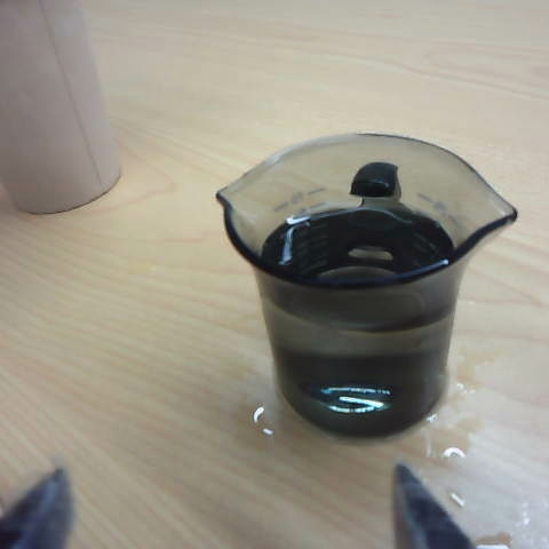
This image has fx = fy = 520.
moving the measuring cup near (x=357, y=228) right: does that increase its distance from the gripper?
Yes
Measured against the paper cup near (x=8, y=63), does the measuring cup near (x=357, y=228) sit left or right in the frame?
Right
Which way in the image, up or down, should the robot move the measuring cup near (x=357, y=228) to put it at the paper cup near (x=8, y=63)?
Up
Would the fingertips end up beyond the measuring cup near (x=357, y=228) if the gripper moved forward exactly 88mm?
Yes
